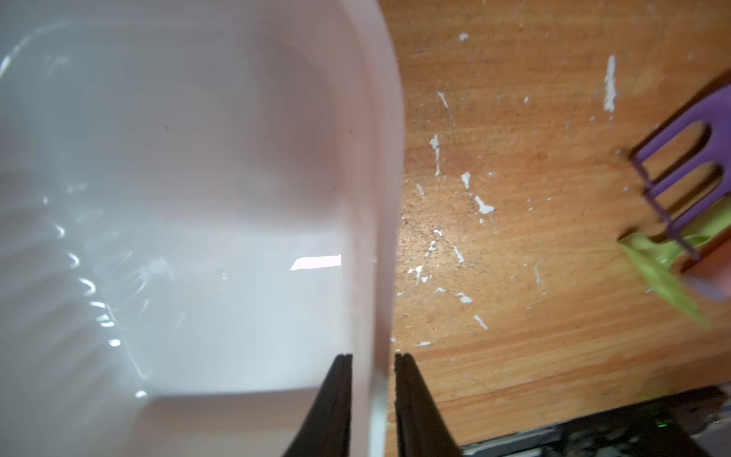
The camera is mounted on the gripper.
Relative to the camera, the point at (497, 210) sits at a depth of 0.16 metres.
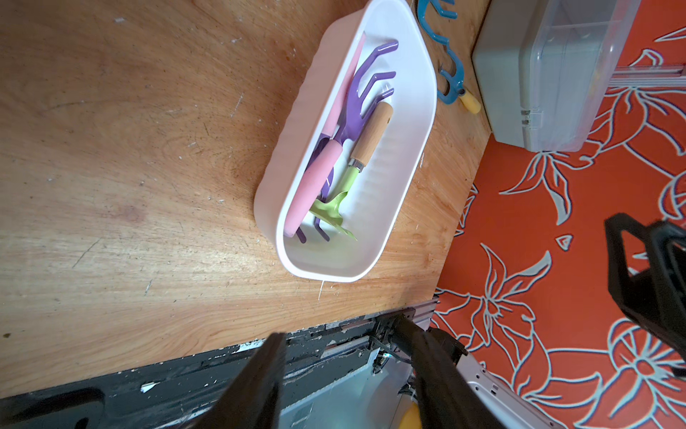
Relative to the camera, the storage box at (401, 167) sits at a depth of 0.31 metres.
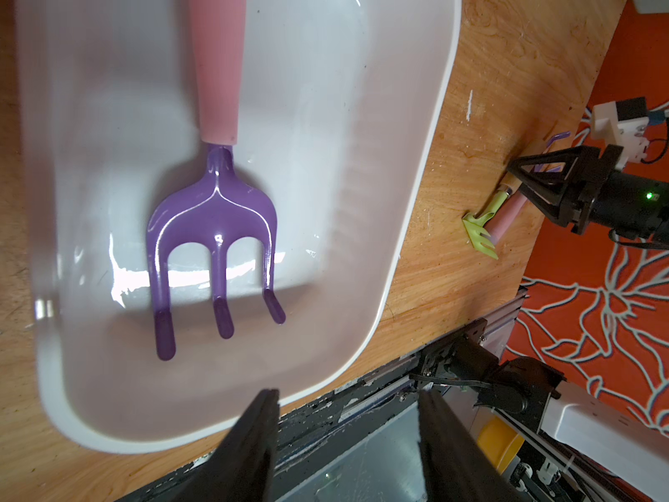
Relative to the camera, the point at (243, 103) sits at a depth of 0.16 metres.
